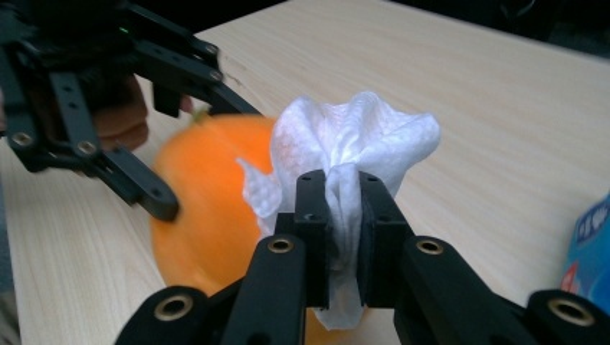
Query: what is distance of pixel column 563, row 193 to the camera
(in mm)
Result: It's roughly 243 millimetres from the lens.
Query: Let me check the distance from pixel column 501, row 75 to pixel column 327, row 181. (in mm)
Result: approx 375 millimetres
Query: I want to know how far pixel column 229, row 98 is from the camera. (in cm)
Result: Somewhere near 17.6 centimetres.
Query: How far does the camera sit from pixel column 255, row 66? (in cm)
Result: Roughly 42.7 centimetres from the viewpoint.
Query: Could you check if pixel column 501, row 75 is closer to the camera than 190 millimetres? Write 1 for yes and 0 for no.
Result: 0
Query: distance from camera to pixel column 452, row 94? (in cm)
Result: The depth is 34.7 centimetres.
